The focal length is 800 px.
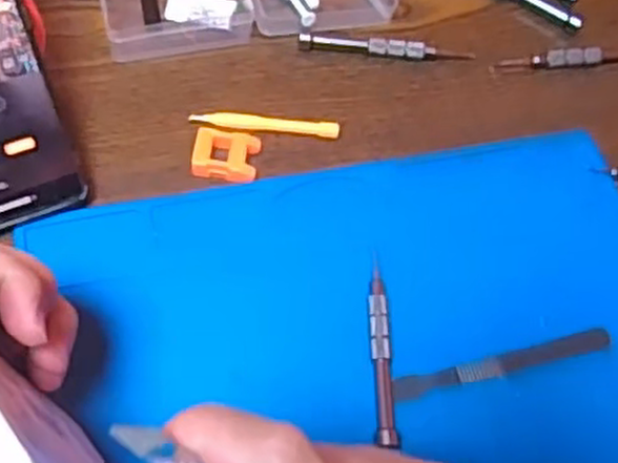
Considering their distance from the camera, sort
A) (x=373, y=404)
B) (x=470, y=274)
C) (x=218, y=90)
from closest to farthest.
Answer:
(x=373, y=404)
(x=470, y=274)
(x=218, y=90)

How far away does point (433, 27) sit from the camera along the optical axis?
50.0 centimetres

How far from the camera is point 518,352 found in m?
0.405

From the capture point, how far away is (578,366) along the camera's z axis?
0.407 meters

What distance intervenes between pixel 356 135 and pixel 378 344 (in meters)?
0.129

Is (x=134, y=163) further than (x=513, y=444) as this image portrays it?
Yes

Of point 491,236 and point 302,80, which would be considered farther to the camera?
point 302,80

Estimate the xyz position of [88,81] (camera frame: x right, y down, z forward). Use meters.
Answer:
(-0.125, -0.085, 0.449)

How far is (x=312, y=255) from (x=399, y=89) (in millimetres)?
128

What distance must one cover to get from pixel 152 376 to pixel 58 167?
0.388ft

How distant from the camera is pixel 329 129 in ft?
1.473

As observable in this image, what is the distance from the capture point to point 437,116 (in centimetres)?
47.2

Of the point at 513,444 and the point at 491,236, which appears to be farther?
the point at 491,236

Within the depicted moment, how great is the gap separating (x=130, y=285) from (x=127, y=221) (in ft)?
0.122

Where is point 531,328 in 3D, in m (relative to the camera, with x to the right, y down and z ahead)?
(0.112, 0.049, 0.411)

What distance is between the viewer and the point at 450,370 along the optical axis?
0.391 metres

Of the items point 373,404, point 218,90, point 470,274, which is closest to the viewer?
point 373,404

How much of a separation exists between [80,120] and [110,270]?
0.097 meters

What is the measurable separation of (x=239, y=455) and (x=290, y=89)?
30.3cm

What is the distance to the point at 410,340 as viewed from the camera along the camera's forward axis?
395 millimetres

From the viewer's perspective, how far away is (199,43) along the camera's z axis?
0.471 meters

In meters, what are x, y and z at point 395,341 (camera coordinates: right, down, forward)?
(0.042, 0.054, 0.393)

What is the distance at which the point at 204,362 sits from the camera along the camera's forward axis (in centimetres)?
37.4
